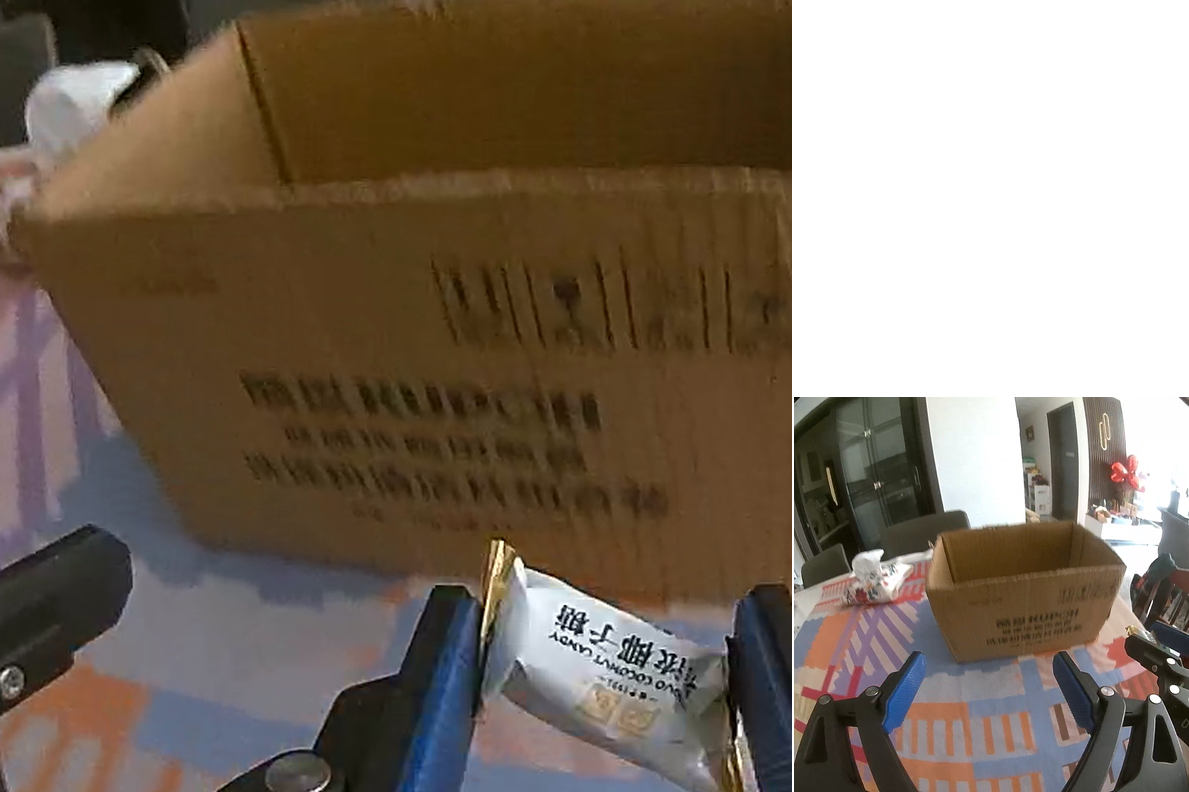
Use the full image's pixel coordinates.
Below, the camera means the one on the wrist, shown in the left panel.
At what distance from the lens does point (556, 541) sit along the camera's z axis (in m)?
0.249

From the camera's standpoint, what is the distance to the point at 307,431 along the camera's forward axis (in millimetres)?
252

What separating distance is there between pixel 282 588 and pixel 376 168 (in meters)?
0.169

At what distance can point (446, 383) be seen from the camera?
0.712 feet

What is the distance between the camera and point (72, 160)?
25.8 cm

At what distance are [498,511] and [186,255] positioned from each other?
4.37 inches

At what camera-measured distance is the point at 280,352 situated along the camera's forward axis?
0.759 feet

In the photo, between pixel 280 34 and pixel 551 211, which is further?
pixel 280 34

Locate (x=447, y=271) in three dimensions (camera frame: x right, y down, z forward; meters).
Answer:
(0.011, -0.027, 0.191)

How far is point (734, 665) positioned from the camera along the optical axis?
10.6cm

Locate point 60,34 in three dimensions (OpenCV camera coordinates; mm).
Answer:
(-1007, -990, 2243)

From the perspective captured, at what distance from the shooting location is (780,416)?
0.185 m

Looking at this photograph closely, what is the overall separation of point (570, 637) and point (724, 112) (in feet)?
0.750

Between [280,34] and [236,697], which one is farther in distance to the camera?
[280,34]

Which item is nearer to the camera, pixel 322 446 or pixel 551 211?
pixel 551 211

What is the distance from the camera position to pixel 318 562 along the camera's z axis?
1.015ft

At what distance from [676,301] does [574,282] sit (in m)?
0.022
